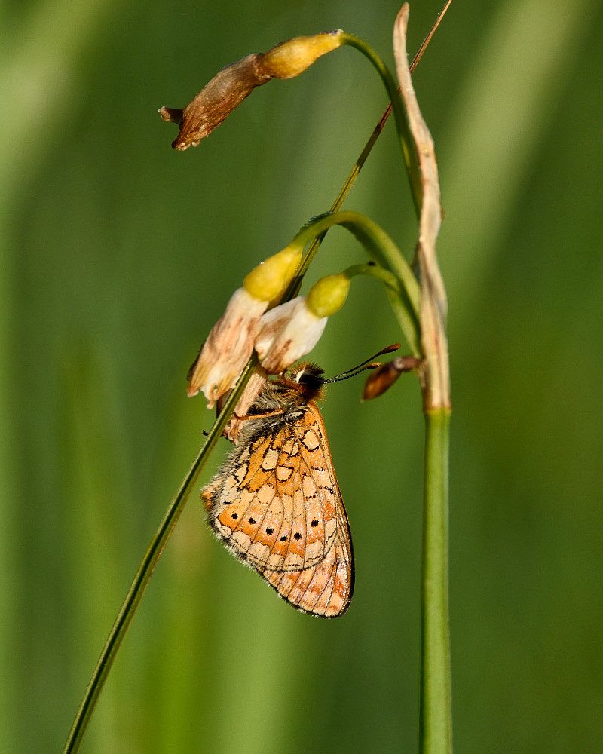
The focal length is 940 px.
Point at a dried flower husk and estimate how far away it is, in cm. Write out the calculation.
Position in the image: (245, 84)
Edge pixels: (172, 142), (340, 29)
Apparent span = √((340 − 172)² + (142 − 29)²) = 202 px
Actual span ≈ 2.0 cm
Distance = focal length × actual span ÷ apparent span = 940 × 2.0 ÷ 202 = 9.3 cm
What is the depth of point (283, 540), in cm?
13.8
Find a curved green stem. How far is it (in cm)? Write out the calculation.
Position in the image: (398, 118)
Edge pixels: (353, 35), (419, 216)
Apparent span = √((419 − 353)² + (216 − 35)²) = 193 px
Actual span ≈ 1.8 cm
Distance = focal length × actual span ÷ apparent span = 940 × 1.8 ÷ 193 = 8.8 cm
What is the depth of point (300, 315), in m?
0.089
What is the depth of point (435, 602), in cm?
7.6
